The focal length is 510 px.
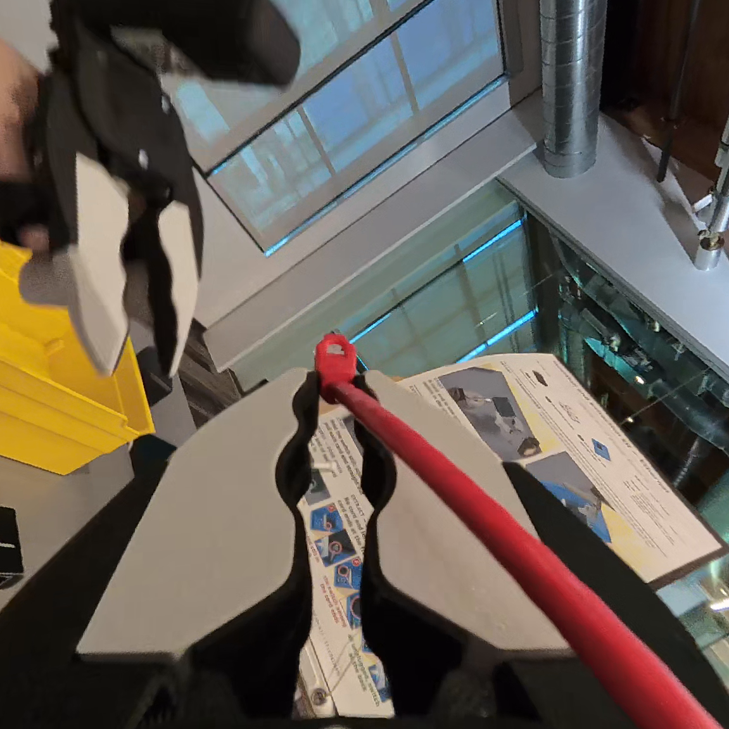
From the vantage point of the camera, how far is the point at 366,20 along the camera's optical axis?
3.001m

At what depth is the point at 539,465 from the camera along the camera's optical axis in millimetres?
511

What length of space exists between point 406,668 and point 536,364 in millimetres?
605

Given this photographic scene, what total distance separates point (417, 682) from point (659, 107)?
4235mm

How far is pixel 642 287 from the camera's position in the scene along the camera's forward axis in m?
2.956

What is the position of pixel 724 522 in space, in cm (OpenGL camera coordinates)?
(332.8, -150.3, -477.0)

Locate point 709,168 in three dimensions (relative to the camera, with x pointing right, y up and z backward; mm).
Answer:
(2002, 1117, -3176)

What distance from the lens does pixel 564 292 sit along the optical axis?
4630 mm

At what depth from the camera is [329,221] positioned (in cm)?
372.8

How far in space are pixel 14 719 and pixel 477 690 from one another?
5.2cm

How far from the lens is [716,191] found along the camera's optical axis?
2508 mm

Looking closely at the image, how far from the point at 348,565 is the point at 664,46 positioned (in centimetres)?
390.9

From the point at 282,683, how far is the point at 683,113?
4.092 meters

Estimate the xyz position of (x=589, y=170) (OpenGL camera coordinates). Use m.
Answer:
(1.433, 1.218, -3.458)

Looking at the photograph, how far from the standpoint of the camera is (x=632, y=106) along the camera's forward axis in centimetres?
356.0

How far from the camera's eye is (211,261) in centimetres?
348.3

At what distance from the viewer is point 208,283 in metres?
3.587
